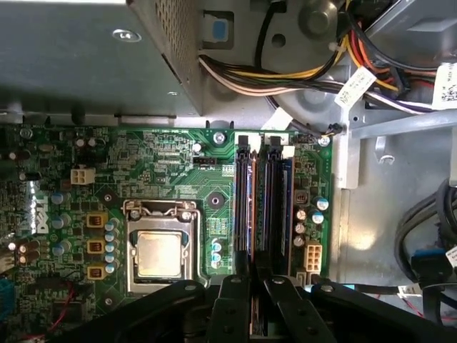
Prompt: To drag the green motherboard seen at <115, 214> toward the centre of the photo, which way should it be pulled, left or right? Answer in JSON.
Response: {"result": "right"}

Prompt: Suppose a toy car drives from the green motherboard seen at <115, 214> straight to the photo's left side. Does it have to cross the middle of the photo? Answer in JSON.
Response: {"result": "no"}

